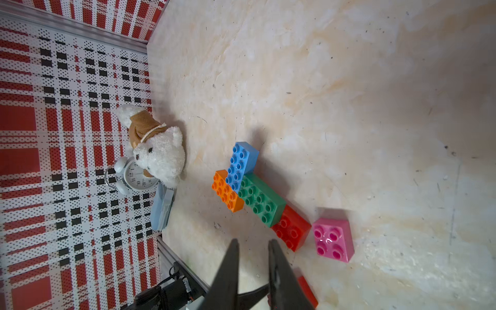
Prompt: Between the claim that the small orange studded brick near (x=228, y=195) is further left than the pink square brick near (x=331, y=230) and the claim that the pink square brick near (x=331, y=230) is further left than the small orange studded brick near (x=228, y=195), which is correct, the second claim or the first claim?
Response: the first claim

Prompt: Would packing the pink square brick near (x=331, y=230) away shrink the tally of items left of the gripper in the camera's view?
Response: no

